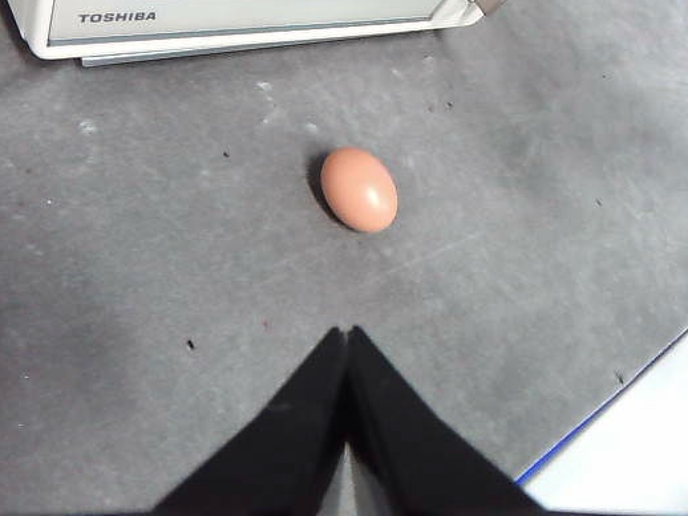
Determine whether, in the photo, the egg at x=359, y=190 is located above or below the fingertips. above
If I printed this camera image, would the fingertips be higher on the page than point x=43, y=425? yes
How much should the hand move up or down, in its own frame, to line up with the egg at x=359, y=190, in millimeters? 55 mm down
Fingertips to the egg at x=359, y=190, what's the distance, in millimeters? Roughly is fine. 254 mm
